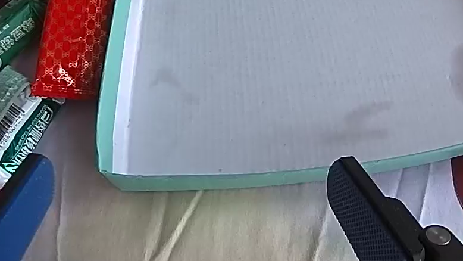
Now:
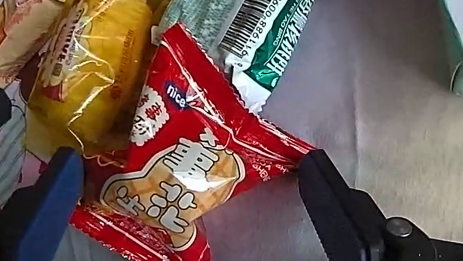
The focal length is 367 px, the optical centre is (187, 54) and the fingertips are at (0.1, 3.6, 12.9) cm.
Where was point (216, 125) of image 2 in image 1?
out of view
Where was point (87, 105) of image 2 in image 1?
out of view
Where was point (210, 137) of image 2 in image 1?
out of view
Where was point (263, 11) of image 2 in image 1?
[8, 129]
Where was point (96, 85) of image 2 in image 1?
out of view
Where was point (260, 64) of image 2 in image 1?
[7, 159]
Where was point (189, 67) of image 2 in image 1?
out of view
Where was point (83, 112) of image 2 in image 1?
out of view
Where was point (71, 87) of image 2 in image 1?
out of view
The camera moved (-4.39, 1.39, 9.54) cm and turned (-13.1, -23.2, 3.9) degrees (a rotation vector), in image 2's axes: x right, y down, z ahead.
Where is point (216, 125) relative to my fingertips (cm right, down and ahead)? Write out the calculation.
Match in image 1: out of view, so can't triangulate
Depth: about 11.0 cm
Right of the camera = (x - centre x) * depth / focal length = (216 - 187) * 11.0 / 367 = 0.9 cm
Down from the camera = (y - centre y) * depth / focal length = (125 - 54) * 11.0 / 367 = 2.1 cm
Offset = (right, down, depth) - fingertips = (0.9, 2.1, 11.0) - (0.1, 3.6, 12.9) = (0.8, -1.5, -1.9) cm
If I closed now, would that point be between the fingertips? no
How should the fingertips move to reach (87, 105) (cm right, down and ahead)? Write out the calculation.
Match in image 1: out of view, so can't triangulate
Depth: about 14.6 cm
Right of the camera = (x - centre x) * depth / focal length = (87 - 187) * 14.6 / 367 = -4.0 cm
Down from the camera = (y - centre y) * depth / focal length = (105 - 54) * 14.6 / 367 = 2.0 cm
Offset = (right, down, depth) - fingertips = (-4.0, 2.0, 14.6) - (0.1, 3.6, 12.9) = (-4.1, -1.6, 1.7) cm
If I closed now, would that point be between the fingertips? no
